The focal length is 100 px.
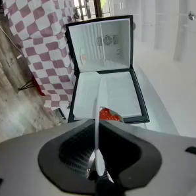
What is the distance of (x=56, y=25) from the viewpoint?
1.512ft

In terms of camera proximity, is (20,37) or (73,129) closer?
(73,129)

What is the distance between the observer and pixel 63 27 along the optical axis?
55.0 centimetres

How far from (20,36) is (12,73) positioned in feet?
1.86

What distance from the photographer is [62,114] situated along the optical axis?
1980 mm

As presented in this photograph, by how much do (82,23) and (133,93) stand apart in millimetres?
568

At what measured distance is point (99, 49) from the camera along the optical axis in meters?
0.84

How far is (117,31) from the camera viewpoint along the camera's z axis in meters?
0.71

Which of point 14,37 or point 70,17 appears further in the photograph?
point 70,17

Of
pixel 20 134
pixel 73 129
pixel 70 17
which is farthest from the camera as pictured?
pixel 20 134

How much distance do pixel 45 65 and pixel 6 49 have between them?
0.64 m

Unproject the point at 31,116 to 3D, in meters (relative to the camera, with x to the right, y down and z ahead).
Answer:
(-0.871, 0.284, 1.198)

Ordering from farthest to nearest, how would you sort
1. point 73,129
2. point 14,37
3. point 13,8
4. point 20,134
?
point 20,134 → point 14,37 → point 13,8 → point 73,129

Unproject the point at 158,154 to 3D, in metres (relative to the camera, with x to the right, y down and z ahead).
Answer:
(0.037, 0.037, 0.056)

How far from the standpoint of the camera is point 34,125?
126.0 cm

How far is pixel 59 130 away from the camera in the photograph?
0.09 meters

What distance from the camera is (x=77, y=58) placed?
28.43 inches

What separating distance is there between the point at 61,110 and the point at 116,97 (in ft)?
4.90

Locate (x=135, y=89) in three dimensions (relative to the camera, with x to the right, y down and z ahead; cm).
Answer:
(24.7, -5.2, 62.9)

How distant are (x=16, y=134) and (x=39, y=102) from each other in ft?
1.82

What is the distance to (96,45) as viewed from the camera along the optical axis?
81.9 cm

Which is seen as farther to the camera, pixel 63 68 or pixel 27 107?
pixel 27 107

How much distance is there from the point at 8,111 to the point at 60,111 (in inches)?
42.83
